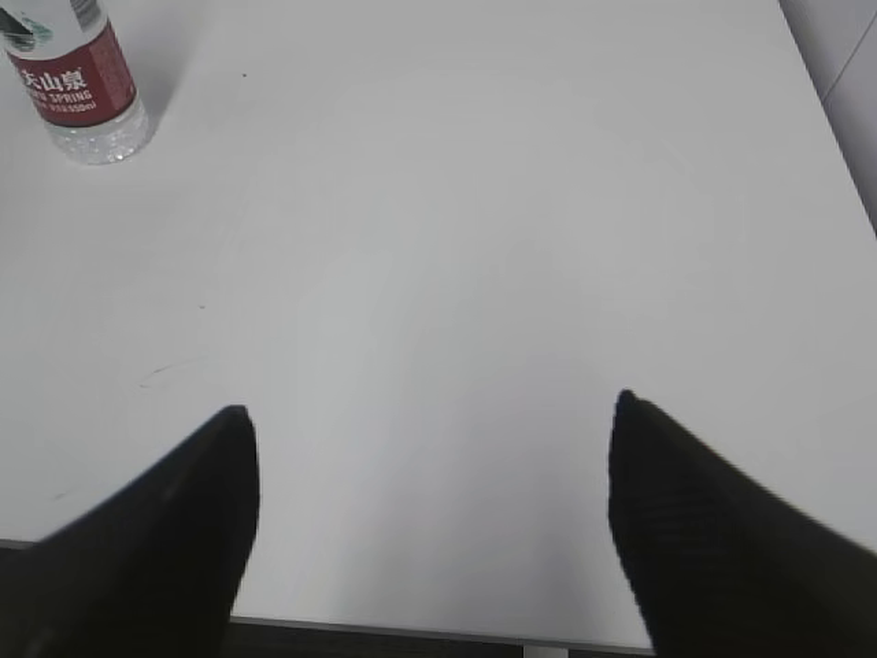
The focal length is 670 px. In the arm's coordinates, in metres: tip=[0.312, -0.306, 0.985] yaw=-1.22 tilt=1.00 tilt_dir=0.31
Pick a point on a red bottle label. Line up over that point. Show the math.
Red bottle label: at (84, 88)
Going straight down, the gripper lands at: (397, 621)
Offset right in the picture: about -0.193 m
Offset up in the picture: about 0.288 m
Picture right, in the arm's axes = (cos(yaw), sin(yaw)) = (cos(-1.22), sin(-1.22)) = (0.344, -0.939)
Picture up, in the arm's axes = (-sin(yaw), cos(yaw)) = (0.939, 0.344)
Move = offset right * picture right + offset up * picture up = -0.193 * (0.344, -0.939) + 0.288 * (0.939, 0.344) = (0.204, 0.280) m
New position = tip + move = (0.312, -0.306) + (0.204, 0.280) = (0.516, -0.026) m
Length of the move = sqrt(0.204^2 + 0.280^2) = 0.346 m
Lined up already (within 0.02 m)? 0.346 >= 0.02, so no
